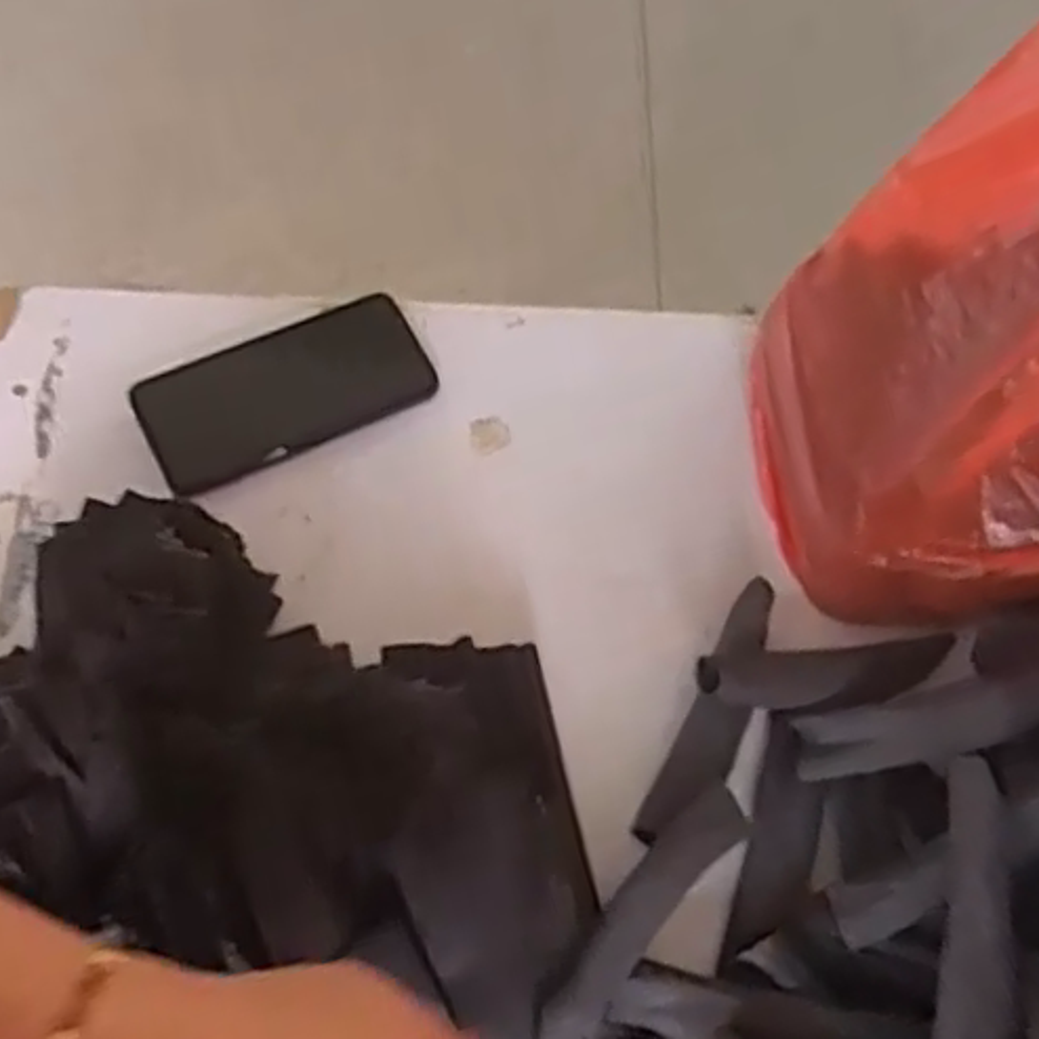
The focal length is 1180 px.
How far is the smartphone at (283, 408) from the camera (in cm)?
68.5
